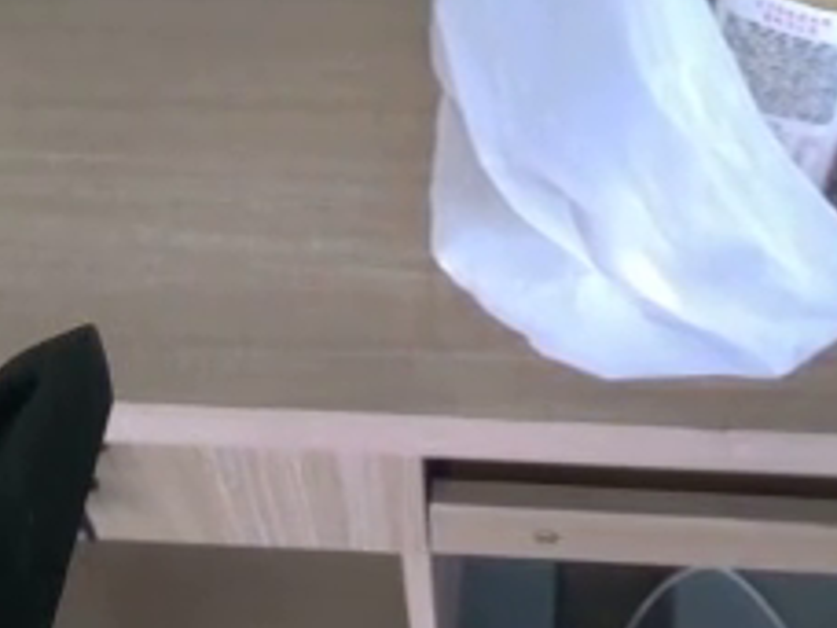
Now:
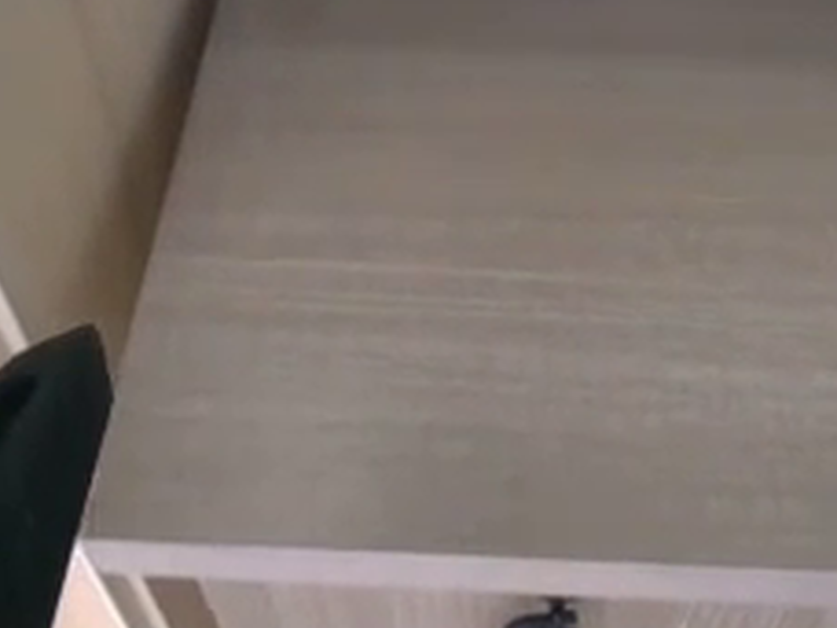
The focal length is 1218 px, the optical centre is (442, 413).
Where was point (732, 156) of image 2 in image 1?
[295, 54]
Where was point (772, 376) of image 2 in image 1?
[274, 243]
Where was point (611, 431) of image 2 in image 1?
[110, 289]
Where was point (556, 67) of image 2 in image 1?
out of view
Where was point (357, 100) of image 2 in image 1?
out of view
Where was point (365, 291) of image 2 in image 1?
out of view
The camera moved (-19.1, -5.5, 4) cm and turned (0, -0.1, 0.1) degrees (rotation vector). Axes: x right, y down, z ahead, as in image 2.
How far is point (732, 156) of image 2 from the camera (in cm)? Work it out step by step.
In image 1: (295, 54)
Lens distortion: small
With the camera's turn undone = (295, 54) rotated by (0, 0.1, -0.1) degrees = (297, 54)
Disparity in x = 297 - 732 = -435 px
Pixels from centre = 297 - 442 = -145 px
Depth = (focal length * move right - pixels from centre * move ahead) / disparity = (1218 * (-19.1) - (-145) * 4) / (-435) = (-23263.8 - (-580)) / (-435) = -22683.8 / (-435) = 52.1 cm
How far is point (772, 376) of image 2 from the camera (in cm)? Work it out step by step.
In image 1: (274, 243)
Lens distortion: small
With the camera's turn undone = (274, 243) rotated by (0, 0.1, -0.1) degrees = (276, 243)
Disparity in x = 276 - 772 = -496 px
Pixels from centre = 276 - 442 = -166 px
Depth = (focal length * move right - pixels from centre * move ahead) / disparity = (1218 * (-19.1) - (-166) * 4) / (-496) = (-23263.8 - (-664)) / (-496) = -22599.8 / (-496) = 45.6 cm
